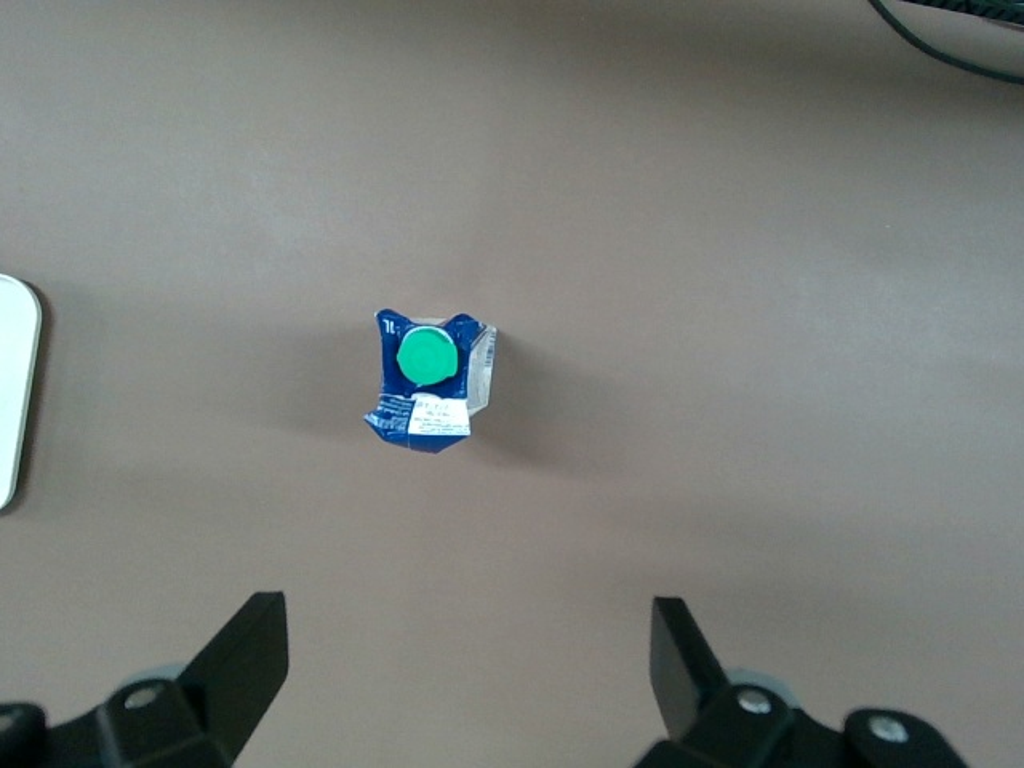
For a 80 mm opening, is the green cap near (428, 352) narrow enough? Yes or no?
Yes.
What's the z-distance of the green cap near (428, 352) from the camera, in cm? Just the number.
34.6
